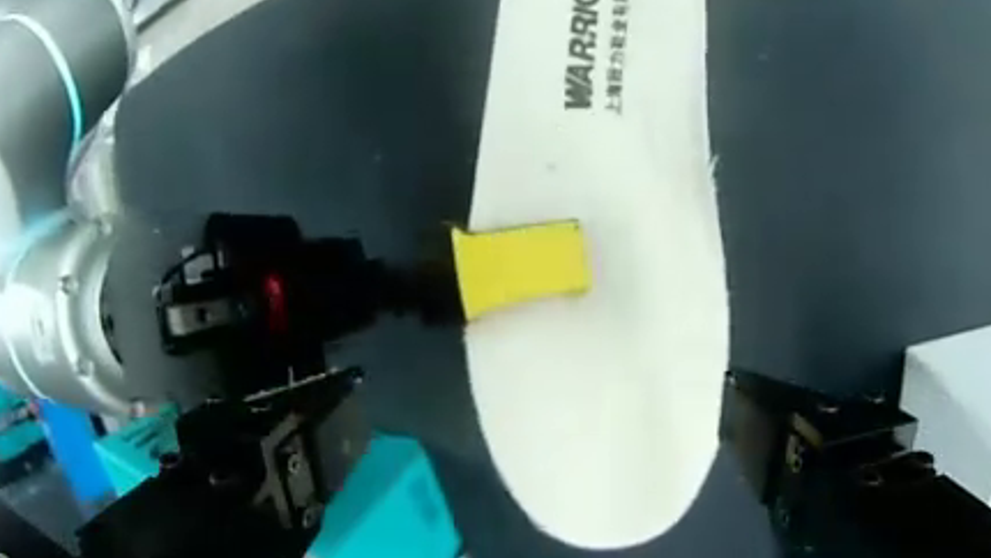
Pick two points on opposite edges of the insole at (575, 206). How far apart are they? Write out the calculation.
Physical span ≈ 7.4 cm
Endpoints: (473, 206), (715, 206)
Apparent span = 715 - 473 = 242 px
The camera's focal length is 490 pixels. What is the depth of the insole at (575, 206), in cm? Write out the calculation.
Depth = focal length * physical span / apparent span = 490 * 7.4 / 242 = 15.0 cm
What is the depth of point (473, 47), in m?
0.309
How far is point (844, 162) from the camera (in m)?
0.264
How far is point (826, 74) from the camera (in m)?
0.258
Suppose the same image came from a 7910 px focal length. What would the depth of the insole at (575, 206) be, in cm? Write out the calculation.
Depth = focal length * physical span / apparent span = 7910 * 7.4 / 242 = 241.9 cm
